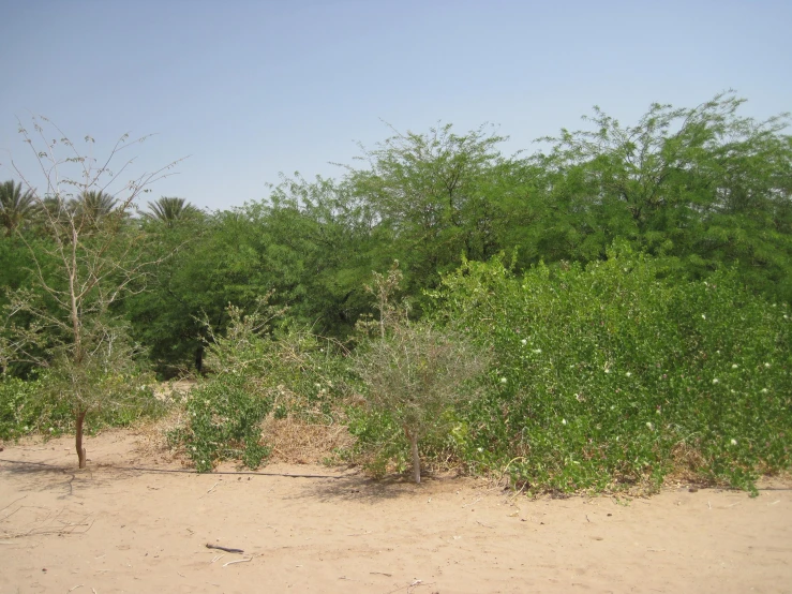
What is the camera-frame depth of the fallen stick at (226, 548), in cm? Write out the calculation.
Edges: (205, 545), (243, 552)
True size across the view ~ 29.4 cm
Size in the image = sqrt((243 - 205)**2 + (552 - 545)**2) = 39 px
Focal length ~ 690 px
Depth = focal length * true size / size in the image = 690 * 29.4 / 39 = 520.2 cm
